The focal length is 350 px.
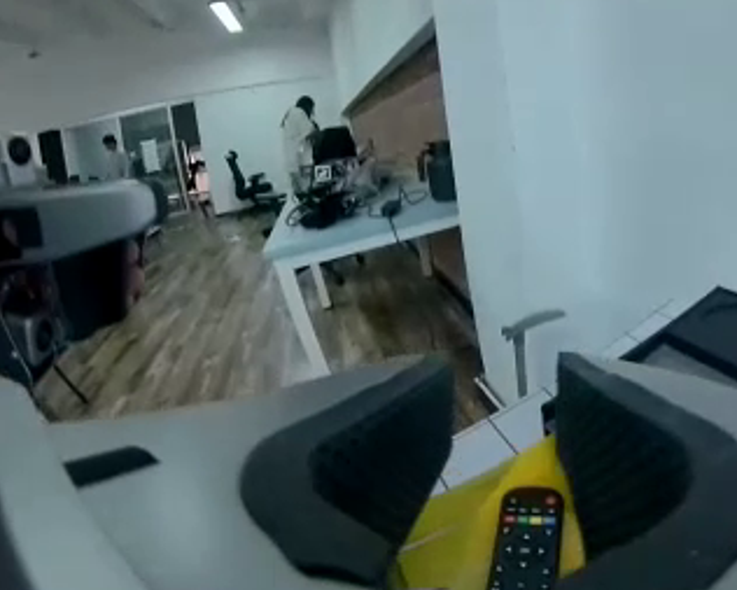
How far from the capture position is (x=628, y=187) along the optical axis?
0.547 metres

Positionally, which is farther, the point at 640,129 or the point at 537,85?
the point at 537,85

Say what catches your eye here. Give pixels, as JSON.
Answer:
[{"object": "yellow sheet", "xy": [455, 523]}]

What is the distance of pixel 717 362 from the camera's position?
21.1cm

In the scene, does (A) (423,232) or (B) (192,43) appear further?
(B) (192,43)

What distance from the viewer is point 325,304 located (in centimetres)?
260.8

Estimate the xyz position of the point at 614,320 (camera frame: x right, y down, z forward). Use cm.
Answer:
(58.7, 10.0, 75.6)

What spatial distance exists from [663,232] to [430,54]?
141.6cm

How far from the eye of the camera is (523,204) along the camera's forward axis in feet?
2.195

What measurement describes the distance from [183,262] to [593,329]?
450.2cm

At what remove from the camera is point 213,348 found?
2418mm

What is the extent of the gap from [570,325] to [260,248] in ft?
12.896

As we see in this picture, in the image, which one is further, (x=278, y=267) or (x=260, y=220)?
(x=260, y=220)

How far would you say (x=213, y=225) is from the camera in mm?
6007

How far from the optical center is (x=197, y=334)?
103.59 inches

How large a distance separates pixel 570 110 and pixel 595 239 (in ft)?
1.043

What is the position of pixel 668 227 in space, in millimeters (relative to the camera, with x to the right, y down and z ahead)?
(536, -91, 486)

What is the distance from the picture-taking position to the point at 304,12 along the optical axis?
440.1 cm
